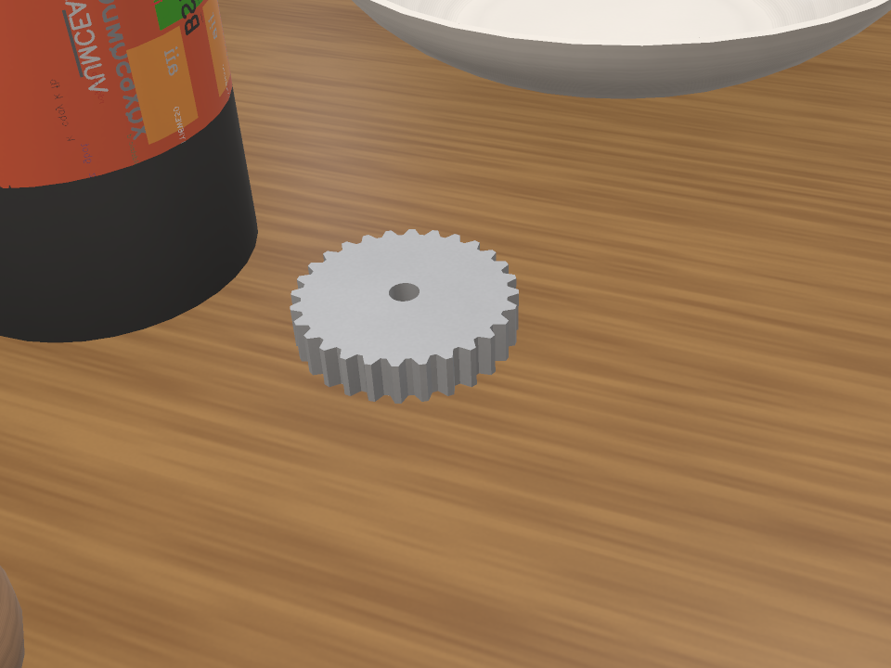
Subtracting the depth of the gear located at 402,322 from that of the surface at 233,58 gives 130 millimetres.
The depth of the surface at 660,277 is 248 millimetres.
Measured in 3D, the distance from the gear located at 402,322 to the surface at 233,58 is 169 millimetres.
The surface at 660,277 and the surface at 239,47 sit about 184 millimetres from each other.
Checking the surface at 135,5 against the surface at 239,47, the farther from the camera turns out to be the surface at 239,47.
